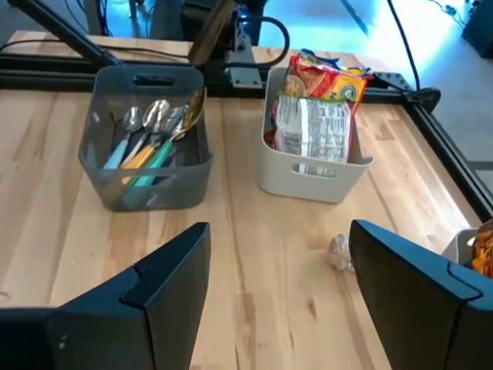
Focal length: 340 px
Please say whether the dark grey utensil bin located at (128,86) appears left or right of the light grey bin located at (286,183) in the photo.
Left.
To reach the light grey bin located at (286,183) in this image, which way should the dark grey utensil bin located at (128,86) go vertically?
Down.
